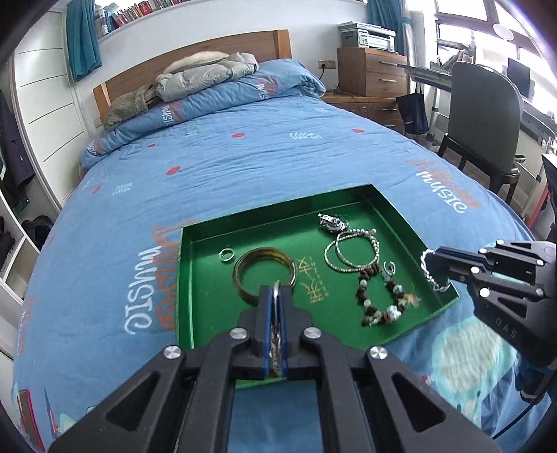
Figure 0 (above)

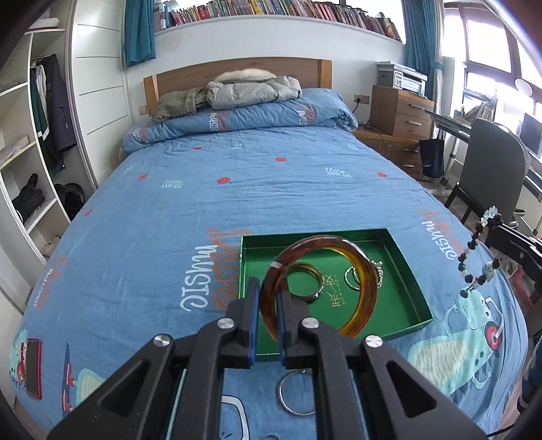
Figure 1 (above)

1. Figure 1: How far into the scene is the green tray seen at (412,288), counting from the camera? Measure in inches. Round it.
12in
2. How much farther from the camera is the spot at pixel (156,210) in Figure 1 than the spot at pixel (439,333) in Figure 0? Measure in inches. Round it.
14in
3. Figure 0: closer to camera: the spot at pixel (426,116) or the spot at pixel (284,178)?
The spot at pixel (284,178)
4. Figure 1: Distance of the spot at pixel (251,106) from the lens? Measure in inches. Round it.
44in
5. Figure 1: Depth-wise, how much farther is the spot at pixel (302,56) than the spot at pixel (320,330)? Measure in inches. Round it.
47in
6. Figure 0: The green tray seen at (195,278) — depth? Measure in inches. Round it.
10in
